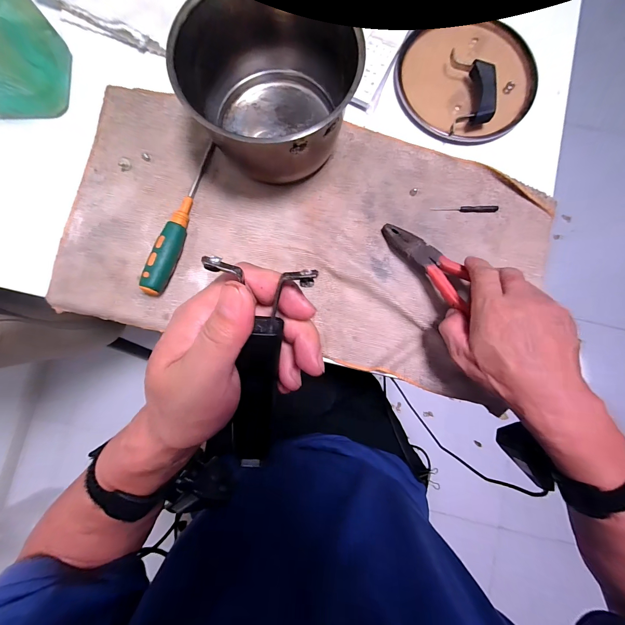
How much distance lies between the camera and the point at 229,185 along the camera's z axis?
0.367 m

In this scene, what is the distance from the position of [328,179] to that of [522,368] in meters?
0.293

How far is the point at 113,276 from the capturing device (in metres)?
0.351

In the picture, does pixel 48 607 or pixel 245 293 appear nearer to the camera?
pixel 245 293

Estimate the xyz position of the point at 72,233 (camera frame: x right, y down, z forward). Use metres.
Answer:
(-0.289, -0.095, 0.358)

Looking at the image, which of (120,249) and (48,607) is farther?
(120,249)

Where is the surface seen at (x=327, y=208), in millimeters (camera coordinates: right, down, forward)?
(19, -130, 370)

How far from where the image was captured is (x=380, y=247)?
0.365m

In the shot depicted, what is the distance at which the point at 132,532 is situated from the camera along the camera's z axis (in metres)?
0.262

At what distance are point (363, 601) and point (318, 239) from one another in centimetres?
33.4

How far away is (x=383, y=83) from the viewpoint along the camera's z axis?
0.384 m

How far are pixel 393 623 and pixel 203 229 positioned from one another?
1.302 feet

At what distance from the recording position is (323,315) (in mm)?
361

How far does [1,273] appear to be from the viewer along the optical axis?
0.536m

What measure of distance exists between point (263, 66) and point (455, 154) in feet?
0.863

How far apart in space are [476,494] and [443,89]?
1.264 m

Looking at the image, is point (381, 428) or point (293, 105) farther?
point (381, 428)

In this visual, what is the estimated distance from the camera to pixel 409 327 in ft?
1.156

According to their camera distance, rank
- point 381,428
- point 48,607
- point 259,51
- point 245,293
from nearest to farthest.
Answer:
1. point 245,293
2. point 48,607
3. point 259,51
4. point 381,428

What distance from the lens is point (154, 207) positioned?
36.6 centimetres

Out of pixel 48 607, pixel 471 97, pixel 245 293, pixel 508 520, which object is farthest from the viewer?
pixel 508 520

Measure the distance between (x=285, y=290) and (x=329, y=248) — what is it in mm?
211

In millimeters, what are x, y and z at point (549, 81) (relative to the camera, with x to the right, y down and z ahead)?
(309, -301, 387)
